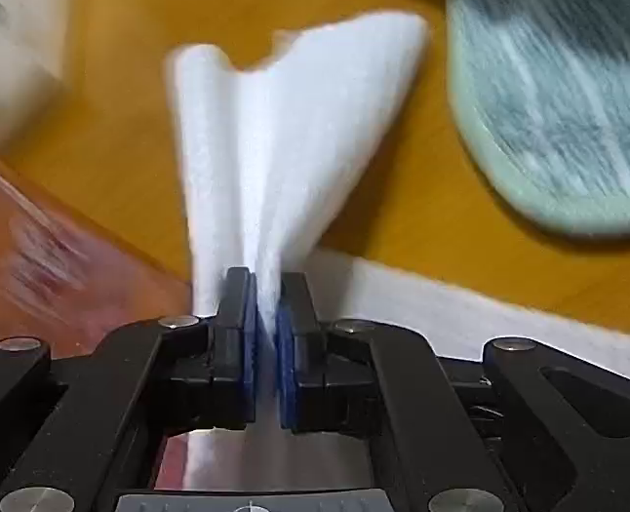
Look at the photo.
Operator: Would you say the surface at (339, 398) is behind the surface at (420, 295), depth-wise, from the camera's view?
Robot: No.
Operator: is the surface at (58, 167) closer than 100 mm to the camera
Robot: No.
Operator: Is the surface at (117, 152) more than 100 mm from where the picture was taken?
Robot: Yes.
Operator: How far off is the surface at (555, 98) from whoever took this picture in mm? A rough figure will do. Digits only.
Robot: 149
